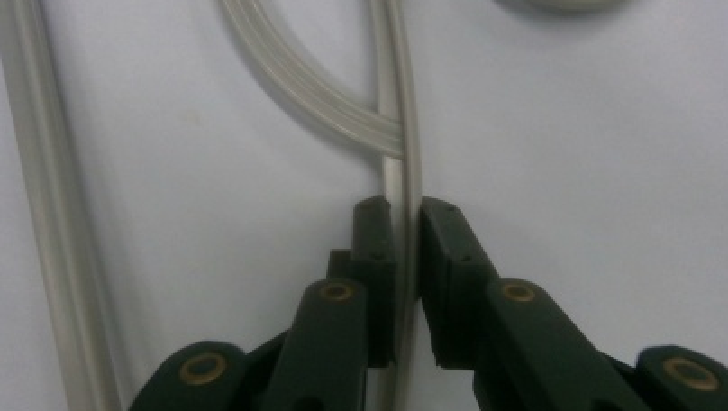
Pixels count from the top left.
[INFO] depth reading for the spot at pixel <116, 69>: 9 centimetres
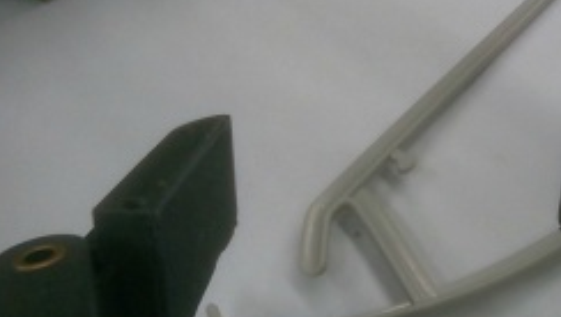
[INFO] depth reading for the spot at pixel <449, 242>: 19 centimetres
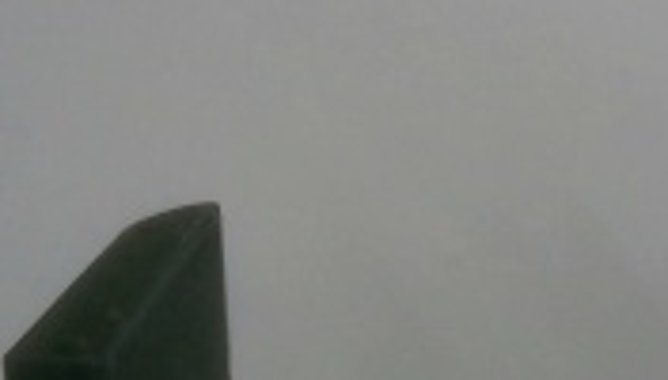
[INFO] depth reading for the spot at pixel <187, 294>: 9 centimetres
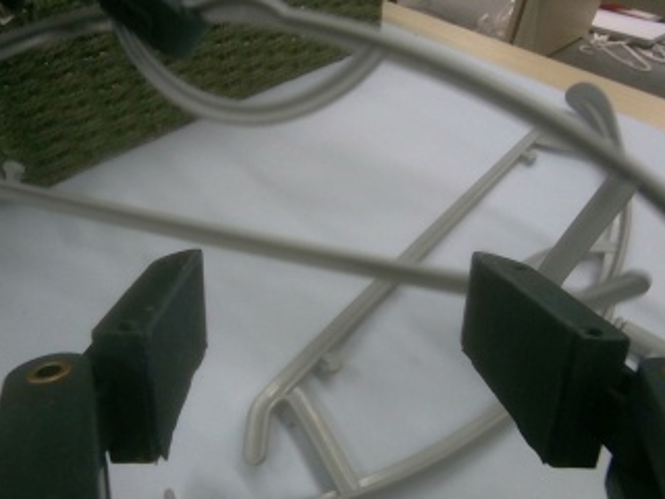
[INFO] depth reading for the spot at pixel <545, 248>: 29 centimetres
